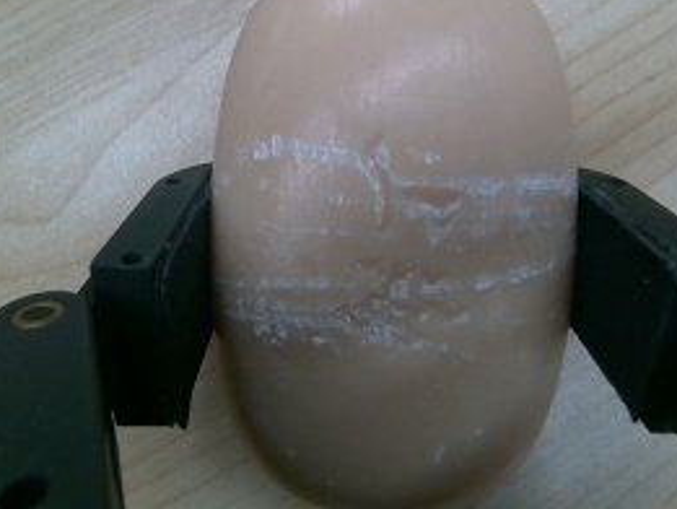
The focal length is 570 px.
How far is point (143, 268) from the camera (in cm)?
6.5
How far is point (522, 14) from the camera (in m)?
0.077
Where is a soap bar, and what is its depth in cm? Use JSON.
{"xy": [395, 180], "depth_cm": 6.9}
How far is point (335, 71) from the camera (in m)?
0.071
